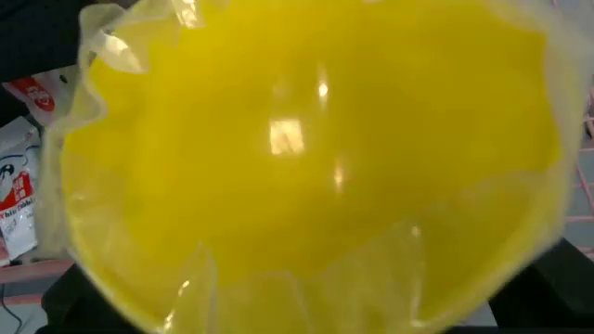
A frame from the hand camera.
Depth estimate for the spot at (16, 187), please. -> About 535 mm.
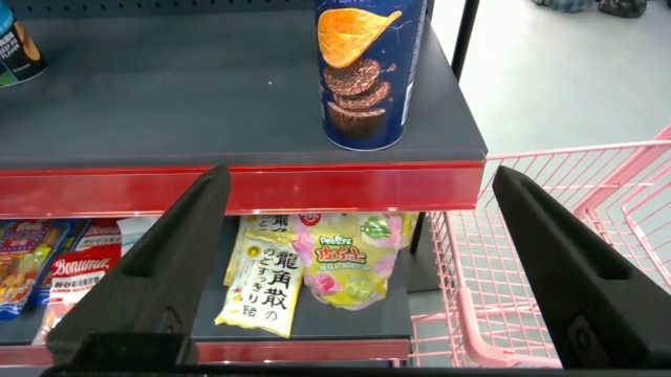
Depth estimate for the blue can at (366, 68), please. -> About 217 mm.
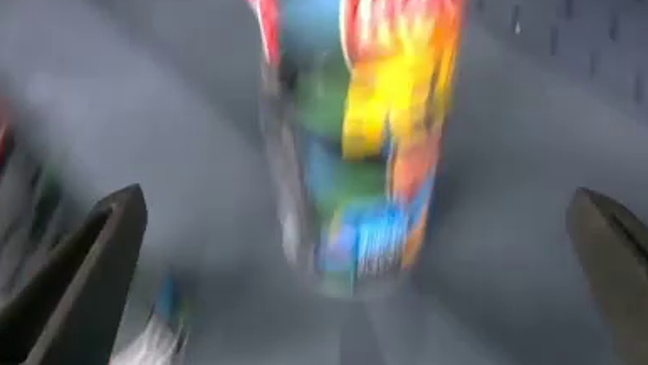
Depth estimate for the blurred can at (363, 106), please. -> About 152 mm.
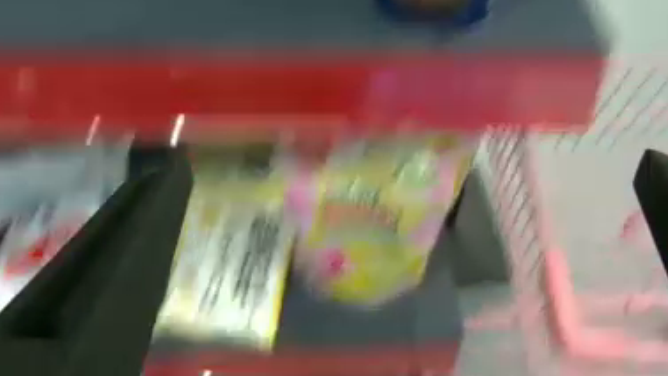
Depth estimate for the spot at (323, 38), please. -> About 296 mm.
